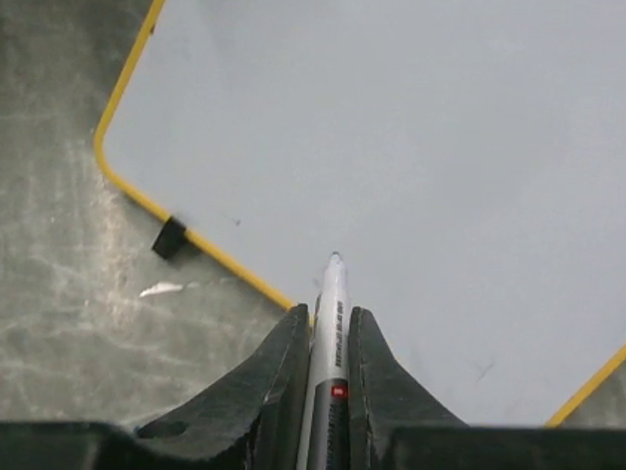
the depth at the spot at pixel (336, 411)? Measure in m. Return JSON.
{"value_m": 0.117}
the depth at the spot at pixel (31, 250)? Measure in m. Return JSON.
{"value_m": 0.411}
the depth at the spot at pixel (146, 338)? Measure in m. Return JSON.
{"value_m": 0.402}
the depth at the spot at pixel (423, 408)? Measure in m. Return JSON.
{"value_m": 0.084}
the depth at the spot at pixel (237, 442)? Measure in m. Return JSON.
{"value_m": 0.069}
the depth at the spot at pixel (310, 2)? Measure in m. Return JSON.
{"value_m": 0.336}
